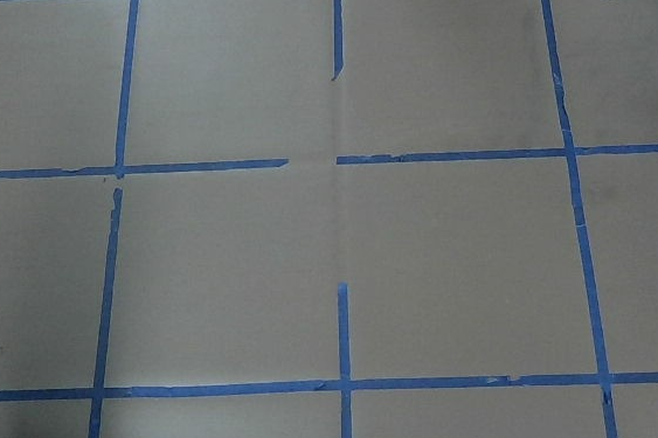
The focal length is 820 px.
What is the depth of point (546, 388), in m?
0.771
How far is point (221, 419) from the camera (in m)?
0.777
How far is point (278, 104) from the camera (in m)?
0.915
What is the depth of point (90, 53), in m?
0.955
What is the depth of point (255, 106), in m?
0.914
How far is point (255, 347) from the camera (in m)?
0.803
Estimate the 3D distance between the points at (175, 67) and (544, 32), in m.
0.426
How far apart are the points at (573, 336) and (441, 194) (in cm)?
19.3
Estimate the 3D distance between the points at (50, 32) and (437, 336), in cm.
57.8
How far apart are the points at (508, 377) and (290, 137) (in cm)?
34.0
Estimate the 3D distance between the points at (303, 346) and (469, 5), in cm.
44.0
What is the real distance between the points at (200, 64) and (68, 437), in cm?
42.5
